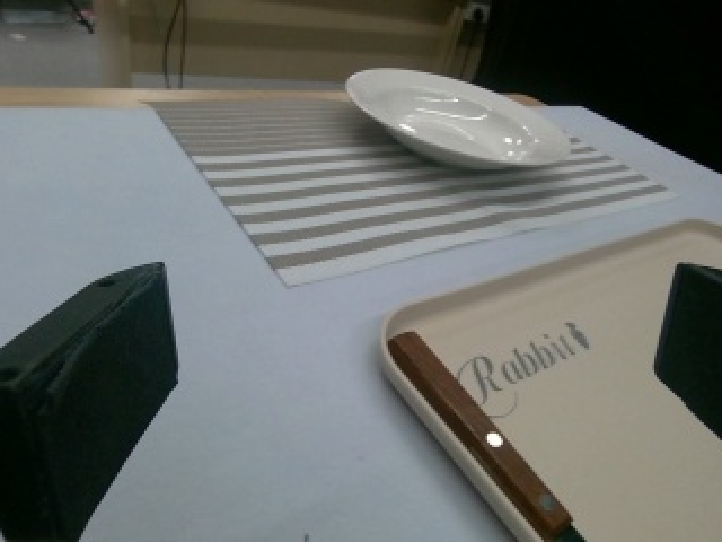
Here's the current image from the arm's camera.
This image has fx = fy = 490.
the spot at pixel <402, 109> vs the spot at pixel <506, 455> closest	The spot at pixel <506, 455>
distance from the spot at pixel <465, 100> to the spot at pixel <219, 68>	1243 mm
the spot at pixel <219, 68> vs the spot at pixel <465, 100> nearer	The spot at pixel <465, 100>
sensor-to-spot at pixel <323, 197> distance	336 mm
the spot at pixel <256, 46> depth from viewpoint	1561 mm
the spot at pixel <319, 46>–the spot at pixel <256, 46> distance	229 mm
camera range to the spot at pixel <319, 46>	1672 mm
